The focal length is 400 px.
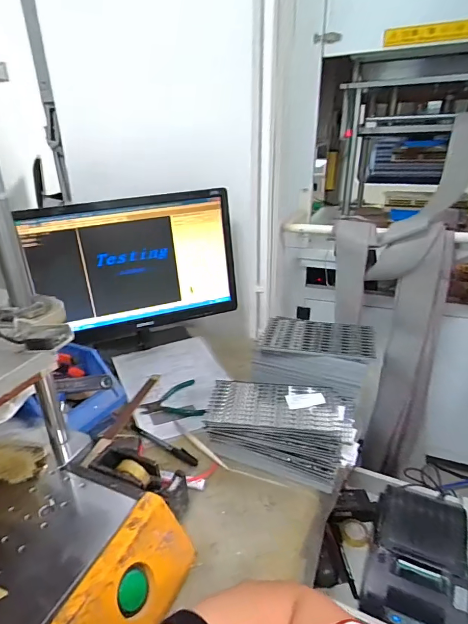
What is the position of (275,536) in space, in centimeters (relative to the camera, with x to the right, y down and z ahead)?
(5.2, 28.8, 50.7)

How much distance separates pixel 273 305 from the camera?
118.2cm

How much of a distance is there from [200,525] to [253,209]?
2.252 feet

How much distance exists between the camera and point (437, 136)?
1.342 m

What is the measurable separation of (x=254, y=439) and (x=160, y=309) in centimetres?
41.3

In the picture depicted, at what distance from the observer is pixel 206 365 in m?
0.857

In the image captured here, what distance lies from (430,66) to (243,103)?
0.921m

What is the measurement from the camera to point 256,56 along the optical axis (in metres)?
0.816

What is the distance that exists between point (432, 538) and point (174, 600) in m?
0.408

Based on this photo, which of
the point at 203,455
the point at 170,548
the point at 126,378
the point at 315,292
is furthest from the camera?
the point at 315,292

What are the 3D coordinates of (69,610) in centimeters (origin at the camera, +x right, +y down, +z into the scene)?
(-14.8, 26.9, 34.2)

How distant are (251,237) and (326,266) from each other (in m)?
0.272

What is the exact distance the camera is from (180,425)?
2.241 ft

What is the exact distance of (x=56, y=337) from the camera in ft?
1.076

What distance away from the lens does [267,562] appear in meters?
0.474

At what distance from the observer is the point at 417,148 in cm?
144.2

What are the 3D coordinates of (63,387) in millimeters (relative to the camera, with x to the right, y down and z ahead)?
(-289, 129, 662)

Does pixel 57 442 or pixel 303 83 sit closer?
pixel 57 442

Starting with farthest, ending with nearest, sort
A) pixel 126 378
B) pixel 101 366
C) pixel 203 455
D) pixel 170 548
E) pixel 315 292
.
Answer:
pixel 315 292
pixel 126 378
pixel 101 366
pixel 203 455
pixel 170 548

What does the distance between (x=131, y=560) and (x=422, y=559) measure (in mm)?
448

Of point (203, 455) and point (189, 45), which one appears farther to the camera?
point (189, 45)

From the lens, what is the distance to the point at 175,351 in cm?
90.1

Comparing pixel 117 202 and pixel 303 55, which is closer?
pixel 117 202
